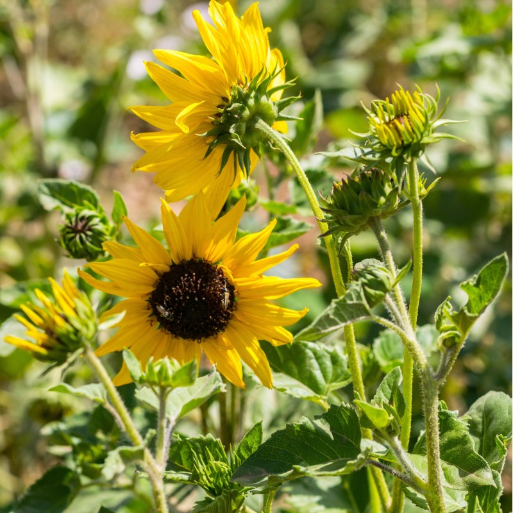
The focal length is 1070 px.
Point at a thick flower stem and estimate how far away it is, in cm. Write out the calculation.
Pixel: (334, 273)
Opposite edges: (260, 119), (388, 501)
Span in the image = √((388 − 260)² + (501 − 119)²) = 403 px
Physical span ≈ 15.5 cm
Depth = focal length × physical span ÷ span in the image = 1070 × 15.5 ÷ 403 = 41.2 cm
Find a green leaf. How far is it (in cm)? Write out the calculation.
Pixel: (307, 449)
Opposite edges: (231, 477), (360, 432)
Span in the image = √((360 − 231)² + (477 − 432)²) = 137 px
Physical span ≈ 4.9 cm
Depth = focal length × physical span ÷ span in the image = 1070 × 4.9 ÷ 137 = 38.3 cm
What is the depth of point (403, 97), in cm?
39.0
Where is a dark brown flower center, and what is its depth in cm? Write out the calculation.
Pixel: (193, 300)
Opposite edges: (148, 301), (235, 299)
Span in the image = √((235 − 148)² + (301 − 299)²) = 87 px
Physical span ≈ 3.5 cm
Depth = focal length × physical span ÷ span in the image = 1070 × 3.5 ÷ 87 = 43.0 cm
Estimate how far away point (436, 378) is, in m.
0.375
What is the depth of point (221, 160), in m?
0.431
